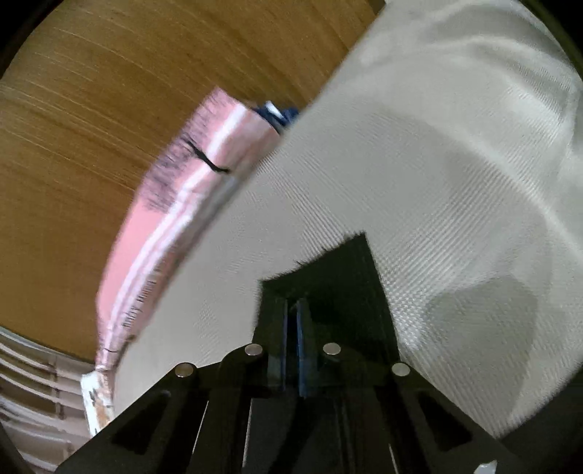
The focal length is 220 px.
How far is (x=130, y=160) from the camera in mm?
334

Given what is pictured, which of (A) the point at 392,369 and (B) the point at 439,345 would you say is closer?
(A) the point at 392,369

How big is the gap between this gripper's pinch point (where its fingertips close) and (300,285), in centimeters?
6.2

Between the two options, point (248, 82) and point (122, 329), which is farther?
point (122, 329)

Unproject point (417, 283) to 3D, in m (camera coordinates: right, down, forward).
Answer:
(0.085, 0.023, 0.132)

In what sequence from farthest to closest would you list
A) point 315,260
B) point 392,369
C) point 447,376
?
point 315,260, point 447,376, point 392,369

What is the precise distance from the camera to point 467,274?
111 mm

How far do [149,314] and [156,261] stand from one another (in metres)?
0.162

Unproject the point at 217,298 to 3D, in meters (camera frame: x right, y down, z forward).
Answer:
(-0.088, 0.059, 0.258)

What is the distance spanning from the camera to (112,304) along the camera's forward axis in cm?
35.7

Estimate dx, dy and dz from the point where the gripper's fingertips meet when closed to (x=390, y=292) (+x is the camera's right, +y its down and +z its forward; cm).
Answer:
(6.7, -0.7, 1.3)

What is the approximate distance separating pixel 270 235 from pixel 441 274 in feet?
0.543

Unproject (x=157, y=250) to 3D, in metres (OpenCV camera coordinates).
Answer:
(-0.204, 0.002, 0.305)

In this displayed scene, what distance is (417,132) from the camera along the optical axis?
0.529 ft

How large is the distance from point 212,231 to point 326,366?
273mm

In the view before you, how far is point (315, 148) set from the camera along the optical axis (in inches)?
9.21

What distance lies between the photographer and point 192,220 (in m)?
0.297

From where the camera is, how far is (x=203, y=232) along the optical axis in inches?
12.86

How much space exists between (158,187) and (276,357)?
32.3 cm

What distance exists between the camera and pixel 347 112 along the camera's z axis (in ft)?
0.728

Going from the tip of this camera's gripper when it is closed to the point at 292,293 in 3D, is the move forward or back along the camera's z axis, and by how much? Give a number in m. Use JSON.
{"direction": "forward", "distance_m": 0.063}

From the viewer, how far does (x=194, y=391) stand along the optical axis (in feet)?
0.198

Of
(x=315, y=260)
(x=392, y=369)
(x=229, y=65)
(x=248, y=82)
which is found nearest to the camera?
(x=392, y=369)

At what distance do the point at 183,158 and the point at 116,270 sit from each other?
0.261m

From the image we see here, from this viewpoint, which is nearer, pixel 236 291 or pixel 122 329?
pixel 236 291

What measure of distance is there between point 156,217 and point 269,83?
0.300 metres

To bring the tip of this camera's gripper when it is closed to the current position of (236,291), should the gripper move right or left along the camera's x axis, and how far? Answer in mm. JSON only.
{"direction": "left", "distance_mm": 60}
